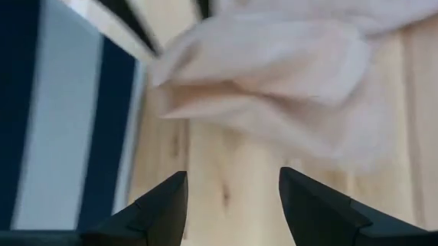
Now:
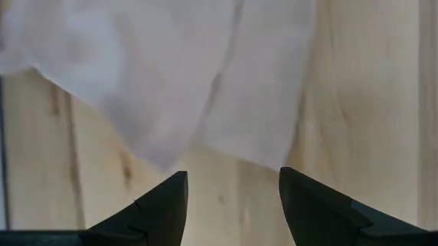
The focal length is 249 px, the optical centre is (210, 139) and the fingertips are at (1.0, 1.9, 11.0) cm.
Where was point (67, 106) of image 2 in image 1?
[185, 150]
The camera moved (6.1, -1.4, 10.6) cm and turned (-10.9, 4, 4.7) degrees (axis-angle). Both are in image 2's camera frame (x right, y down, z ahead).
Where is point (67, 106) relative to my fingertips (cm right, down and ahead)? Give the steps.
In image 1: (185, 150)
Lens distortion: small
Without the rotation = (185, 150) rotated by (10.9, -4, -4.7) degrees = (166, 105)
Disparity in x = 166 - 67 = 99 px
Pixels from centre = 166 - 210 = -44 px
Depth = (focal length * move right - pixels from centre * move ahead) / disparity = (249 * 6.1 - (-44) * 10.6) / 99 = (1518.9 - (-466.4)) / 99 = 1985.3 / 99 = 20.1 cm
Right of the camera = (x - centre x) * depth / focal length = (67 - 210) * 20.1 / 249 = -11.5 cm
Down from the camera = (y - centre y) * depth / focal length = (106 - 139) * 20.1 / 249 = -2.7 cm
Offset = (right, down, depth) - fingertips = (-11.5, -2.7, 20.1) - (1.0, 1.9, 11.0) = (-12.5, -4.6, 9.1) cm
Between the fingers? no
